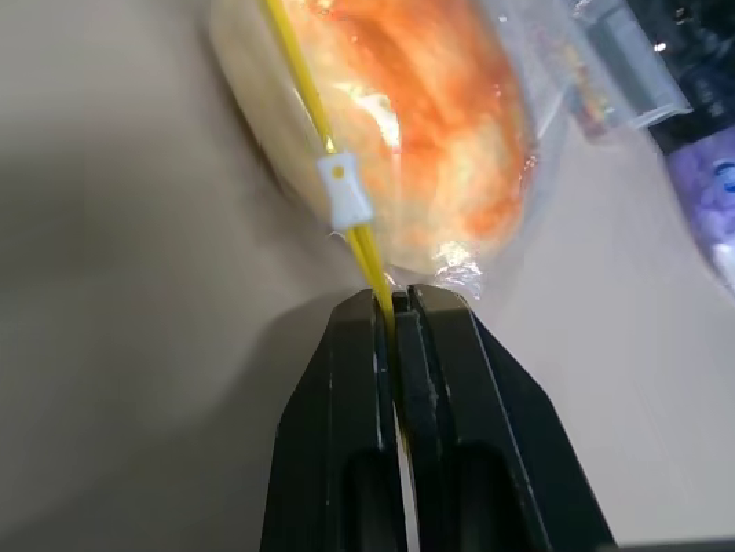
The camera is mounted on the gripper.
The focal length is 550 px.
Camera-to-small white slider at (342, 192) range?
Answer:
Roughly 0.090 m from the viewpoint.
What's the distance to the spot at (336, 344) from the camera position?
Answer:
Estimated at 0.080 m.
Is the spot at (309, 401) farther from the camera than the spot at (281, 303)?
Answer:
No
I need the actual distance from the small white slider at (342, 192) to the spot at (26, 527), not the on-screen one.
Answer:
0.063 m or so.
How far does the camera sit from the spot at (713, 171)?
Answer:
The camera is 0.457 m from the spot at (713, 171).
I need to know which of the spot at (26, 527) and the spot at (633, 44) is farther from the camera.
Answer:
The spot at (633, 44) is further.
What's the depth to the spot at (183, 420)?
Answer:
0.080 m from the camera.
